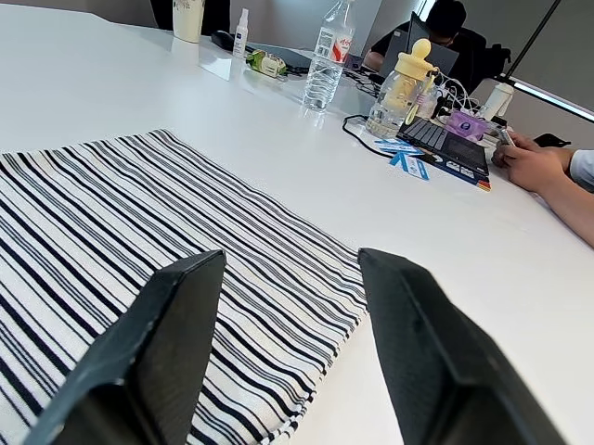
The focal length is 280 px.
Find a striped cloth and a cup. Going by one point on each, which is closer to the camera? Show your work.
Striped cloth: pixel (97, 213), depth ≈ 22.6 cm
Cup: pixel (190, 31), depth ≈ 76.1 cm
Depths: 22.6 < 76.1
Closer to the camera: striped cloth
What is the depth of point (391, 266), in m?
0.079
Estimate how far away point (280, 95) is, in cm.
64.3
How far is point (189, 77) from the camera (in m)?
0.549
